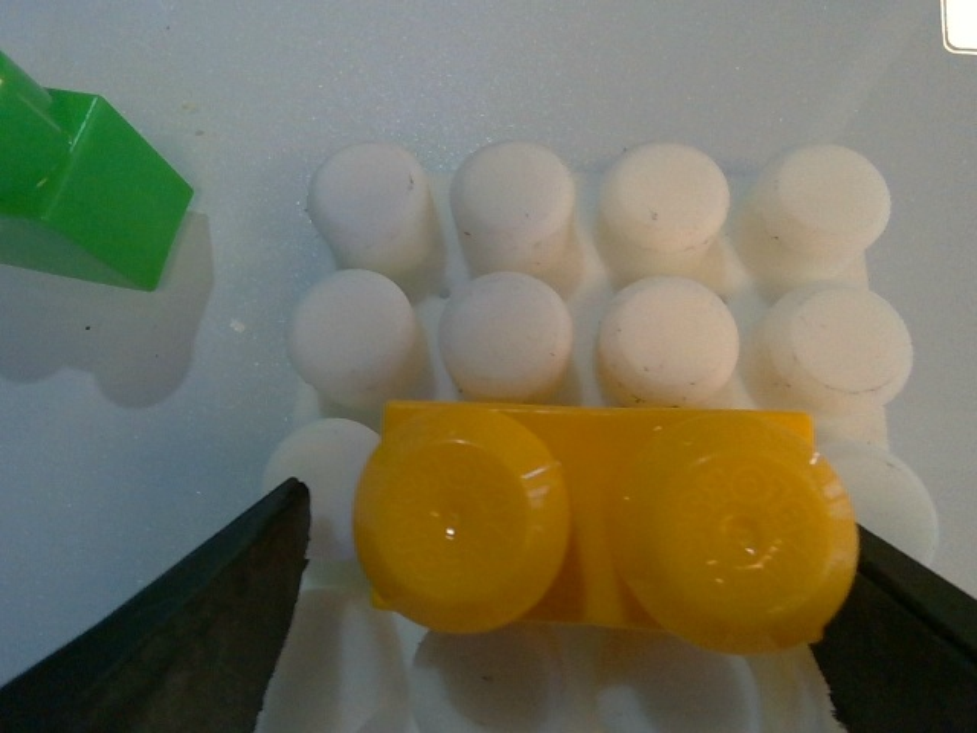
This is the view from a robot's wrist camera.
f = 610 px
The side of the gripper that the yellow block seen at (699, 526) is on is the right.
